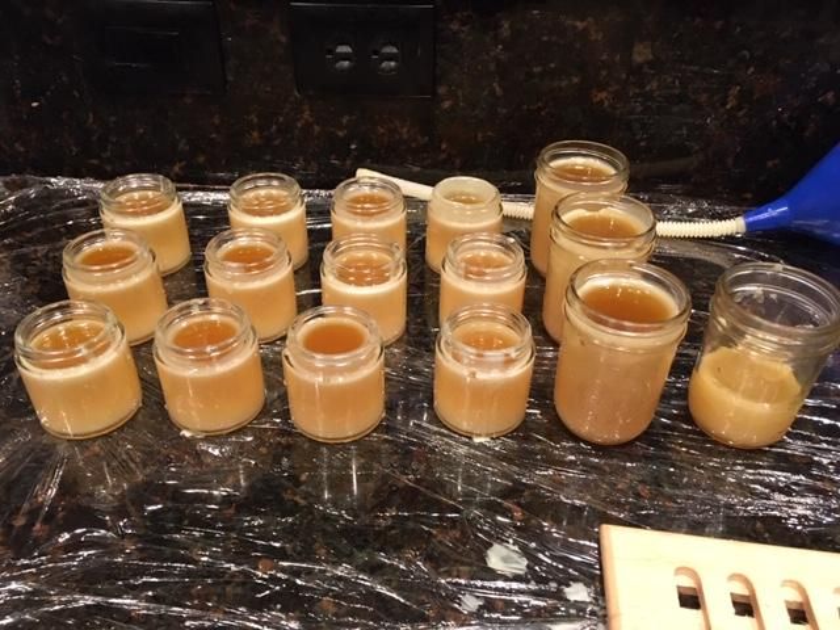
Query: Distance of the jar lip seen at (630,277) relative to the jar rim seen at (599,206), in metres? Return JSON.
Result: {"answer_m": 0.098}
Query: Report the longest visible dimension of the glass jar seen at (617,348). Give it in metres. Return JSON.
Result: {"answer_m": 0.114}
Query: Width of the glass jar seen at (617,348) please. Give it in metres. Return JSON.
Result: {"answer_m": 0.069}
Query: which one closer to camera, the jar lip seen at (630,277) or the flexible tubing seen at (529,213)? Return JSON.
Result: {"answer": "jar lip"}
